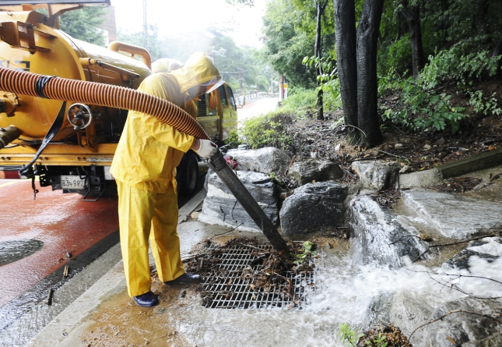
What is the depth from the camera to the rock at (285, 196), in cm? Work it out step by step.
Opposite edges: (280, 200), (292, 192)
Actual span parallel to the image plane ≈ 20.1 cm
Apparent span = √((292 − 280)² + (200 − 192)²) = 14 px
Focal length ≈ 310 px
Distance = focal length × actual span / apparent span = 310 × 20.1 / 14 = 445.1 cm
